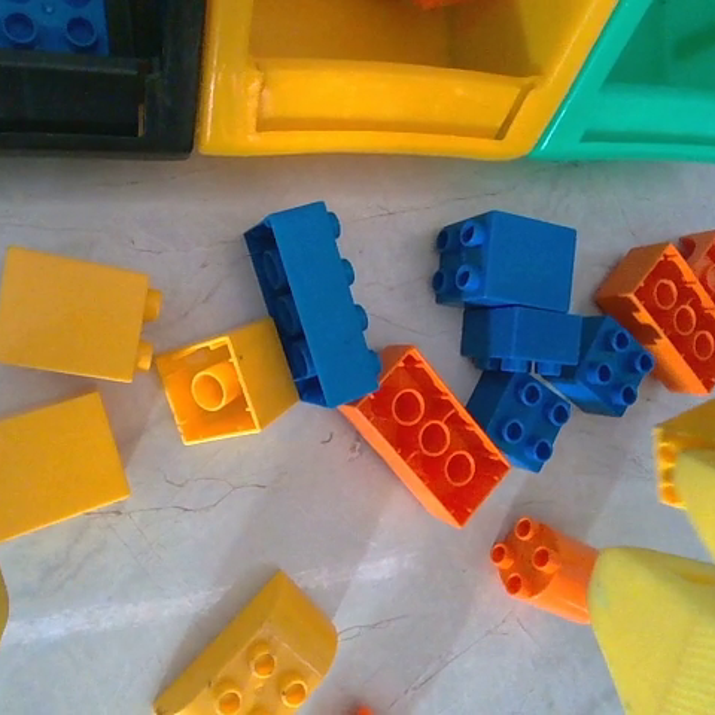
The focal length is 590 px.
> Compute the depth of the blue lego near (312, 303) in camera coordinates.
18.4 cm
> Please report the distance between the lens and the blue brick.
16.5 cm
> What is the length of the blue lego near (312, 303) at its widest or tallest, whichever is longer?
6.4 cm
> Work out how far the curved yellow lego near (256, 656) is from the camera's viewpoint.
19.0 cm
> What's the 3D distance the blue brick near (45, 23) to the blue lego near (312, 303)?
11.1 cm
